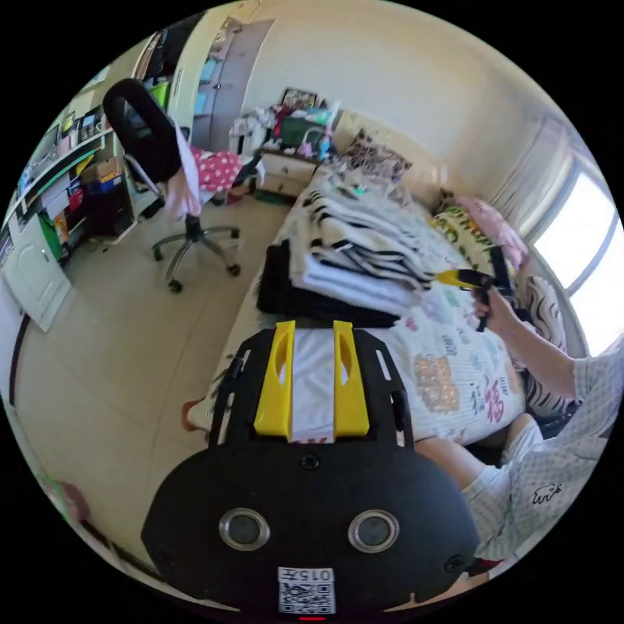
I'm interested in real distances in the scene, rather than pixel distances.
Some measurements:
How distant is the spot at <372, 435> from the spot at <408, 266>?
314 mm

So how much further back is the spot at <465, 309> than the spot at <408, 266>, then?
327 mm

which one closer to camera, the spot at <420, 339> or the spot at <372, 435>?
The spot at <372, 435>

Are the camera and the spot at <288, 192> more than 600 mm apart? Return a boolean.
True

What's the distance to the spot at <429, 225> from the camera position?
1203 mm

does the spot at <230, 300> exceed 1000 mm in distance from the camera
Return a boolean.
False

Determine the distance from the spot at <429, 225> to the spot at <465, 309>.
968 mm

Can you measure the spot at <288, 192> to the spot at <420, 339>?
1543 mm

